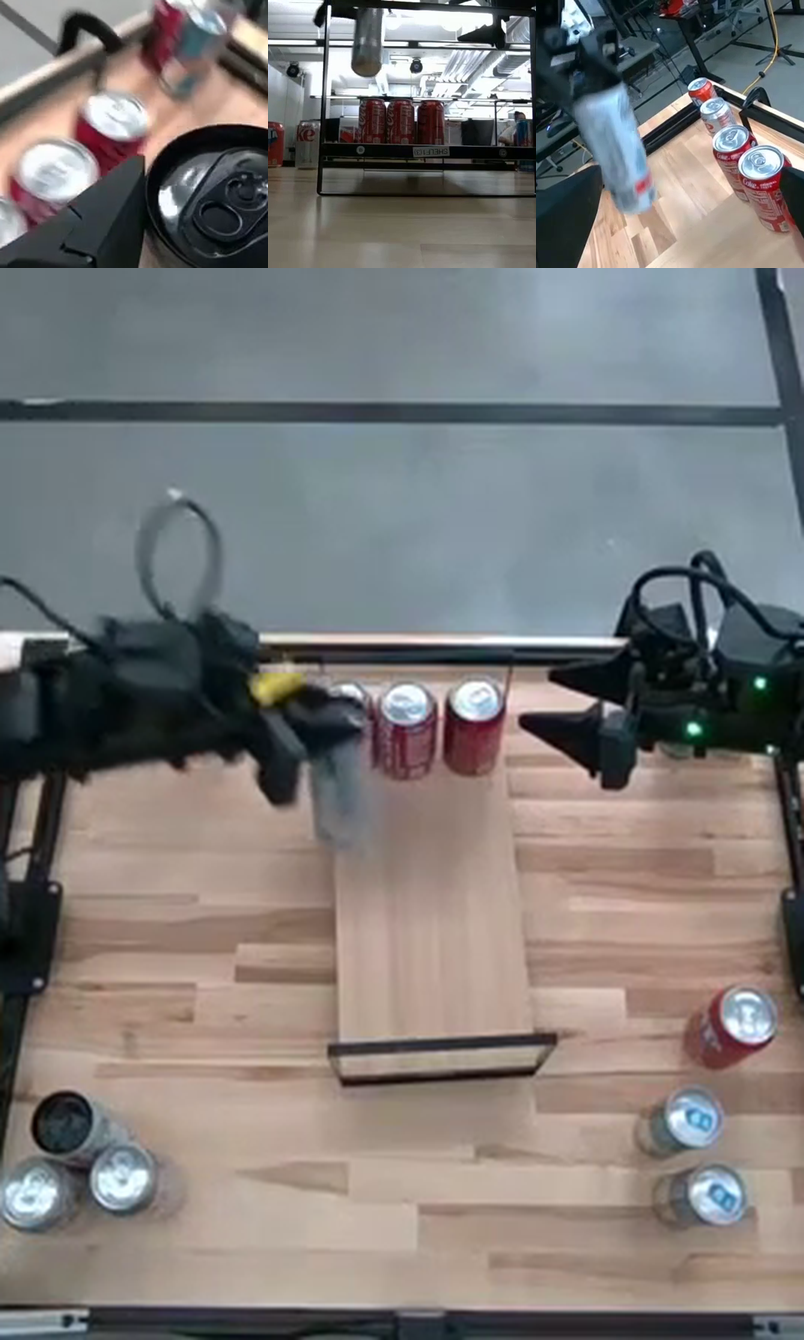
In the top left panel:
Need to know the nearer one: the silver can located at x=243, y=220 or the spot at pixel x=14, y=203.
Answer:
Should be the silver can located at x=243, y=220.
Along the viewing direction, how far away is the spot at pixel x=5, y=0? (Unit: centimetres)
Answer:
Close to 202.8 centimetres.
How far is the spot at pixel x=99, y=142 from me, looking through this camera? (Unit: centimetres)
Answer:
I'd estimate 32.6 centimetres.
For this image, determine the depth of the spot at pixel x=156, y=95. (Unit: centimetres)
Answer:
Close to 61.2 centimetres.
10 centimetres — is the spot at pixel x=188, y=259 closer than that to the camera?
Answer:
yes
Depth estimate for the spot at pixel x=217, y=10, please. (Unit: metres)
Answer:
Estimated at 0.542 metres.
